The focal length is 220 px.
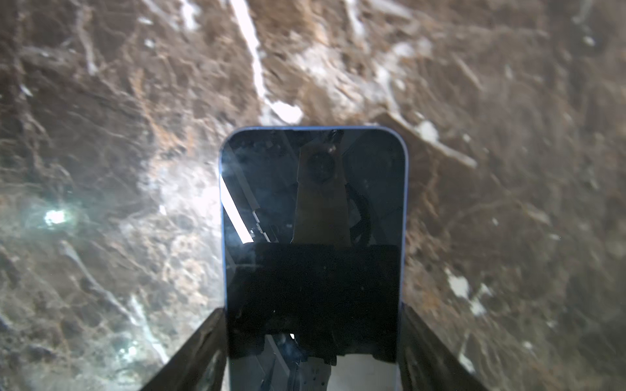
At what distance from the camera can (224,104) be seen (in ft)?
0.30

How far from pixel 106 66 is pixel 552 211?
0.639 ft

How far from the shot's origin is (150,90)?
0.09m

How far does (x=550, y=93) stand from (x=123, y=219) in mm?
186

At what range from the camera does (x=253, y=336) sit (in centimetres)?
9.3

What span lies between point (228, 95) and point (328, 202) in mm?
59

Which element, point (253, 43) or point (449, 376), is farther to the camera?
point (253, 43)

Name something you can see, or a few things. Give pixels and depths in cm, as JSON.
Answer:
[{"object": "phone", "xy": [313, 189], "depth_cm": 8.9}]

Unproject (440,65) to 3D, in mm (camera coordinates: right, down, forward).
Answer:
(51, -48, 88)

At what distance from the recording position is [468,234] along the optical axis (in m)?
0.09

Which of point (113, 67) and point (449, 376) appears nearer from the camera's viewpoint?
point (449, 376)

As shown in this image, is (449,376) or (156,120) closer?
(449,376)

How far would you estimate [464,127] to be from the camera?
90mm

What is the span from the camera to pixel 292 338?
0.305 feet

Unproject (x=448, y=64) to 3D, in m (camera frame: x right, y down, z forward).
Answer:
(0.054, -0.049, 0.088)

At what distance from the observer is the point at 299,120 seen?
0.09 meters

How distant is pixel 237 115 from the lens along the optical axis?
91 mm

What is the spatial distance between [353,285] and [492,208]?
66mm
